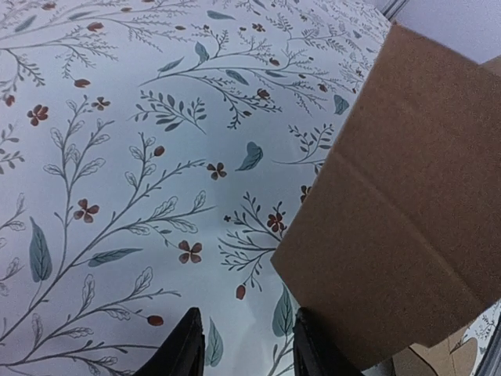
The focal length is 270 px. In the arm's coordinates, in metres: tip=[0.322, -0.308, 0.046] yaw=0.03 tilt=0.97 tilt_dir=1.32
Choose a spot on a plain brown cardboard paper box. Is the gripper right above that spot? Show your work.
Plain brown cardboard paper box: at (388, 252)
Going straight down, the gripper lands at: (217, 318)
Gap right in the image ~ 0.018 m
Gap up in the image ~ 0.016 m
Image right, in the arm's axes = (cos(yaw), sin(yaw)) = (cos(0.03), sin(0.03)) = (1.000, 0.030)
Image up, in the arm's axes = (-sin(yaw), cos(yaw)) = (-0.030, 1.000)
Move = gap right * image right + gap up * image up = 0.018 * (1.000, 0.030) + 0.016 * (-0.030, 1.000) = (0.018, 0.017) m
Goal = tip + move = (0.322, -0.308) + (0.018, 0.017) = (0.340, -0.291) m
Distance to move = sqrt(0.018**2 + 0.017**2) = 0.025 m
Lined up (within 0.02 m)? 0.025 >= 0.02, so no
